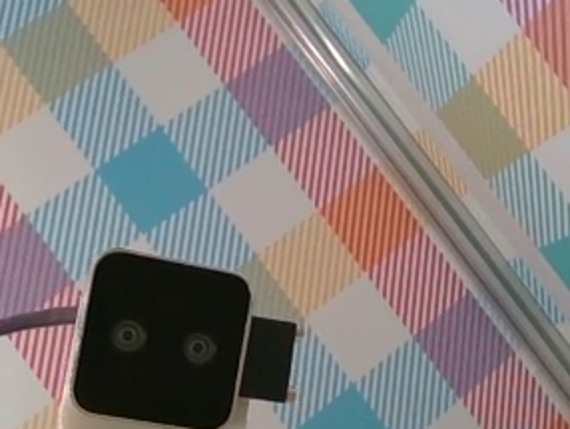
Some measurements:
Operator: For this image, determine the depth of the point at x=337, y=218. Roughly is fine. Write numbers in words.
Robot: eighty-nine centimetres
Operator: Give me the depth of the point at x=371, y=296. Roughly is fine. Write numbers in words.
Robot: eighty-seven centimetres
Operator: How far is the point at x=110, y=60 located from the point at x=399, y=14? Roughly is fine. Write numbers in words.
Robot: thirty-one centimetres
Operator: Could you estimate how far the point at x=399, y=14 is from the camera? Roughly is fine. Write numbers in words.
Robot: eighty centimetres
